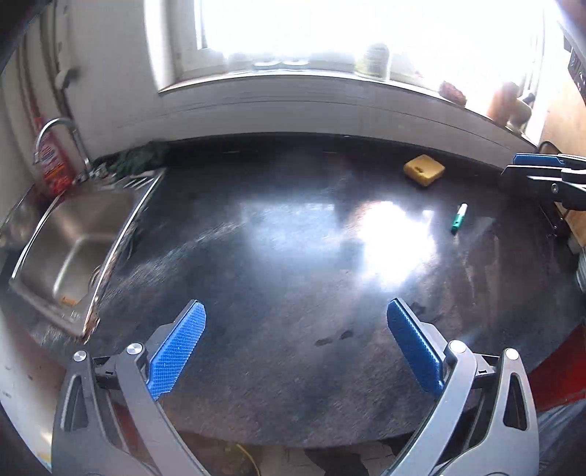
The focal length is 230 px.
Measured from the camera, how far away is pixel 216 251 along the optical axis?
30.4 centimetres

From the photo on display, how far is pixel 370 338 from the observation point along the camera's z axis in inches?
8.95

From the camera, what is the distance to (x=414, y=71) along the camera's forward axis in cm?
38.0

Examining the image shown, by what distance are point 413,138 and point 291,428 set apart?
590 millimetres

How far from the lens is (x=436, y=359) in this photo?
0.202 feet

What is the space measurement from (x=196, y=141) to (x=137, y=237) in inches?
10.63

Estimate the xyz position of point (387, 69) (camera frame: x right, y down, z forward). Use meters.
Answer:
(0.196, -0.354, 0.344)

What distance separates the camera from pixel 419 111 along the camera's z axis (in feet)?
1.280

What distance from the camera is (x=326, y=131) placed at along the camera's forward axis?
458mm

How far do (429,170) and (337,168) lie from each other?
0.680 ft

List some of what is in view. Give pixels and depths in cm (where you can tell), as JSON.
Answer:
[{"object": "dark countertop", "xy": [256, 256], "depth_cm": 29.9}, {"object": "yellow sponge", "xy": [424, 170], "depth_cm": 40.6}, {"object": "faucet", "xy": [80, 145]}, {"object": "steel sink", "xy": [73, 234]}, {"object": "red bottle", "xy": [53, 165]}]

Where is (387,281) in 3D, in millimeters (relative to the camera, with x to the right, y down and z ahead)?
(123, 59, 275)

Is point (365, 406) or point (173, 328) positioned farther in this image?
point (365, 406)

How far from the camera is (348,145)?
18.36 inches

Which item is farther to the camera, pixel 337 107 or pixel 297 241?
pixel 337 107

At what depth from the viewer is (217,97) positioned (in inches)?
15.38

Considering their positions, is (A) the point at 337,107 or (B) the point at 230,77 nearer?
(B) the point at 230,77

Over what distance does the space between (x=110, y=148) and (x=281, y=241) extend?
59.6 centimetres
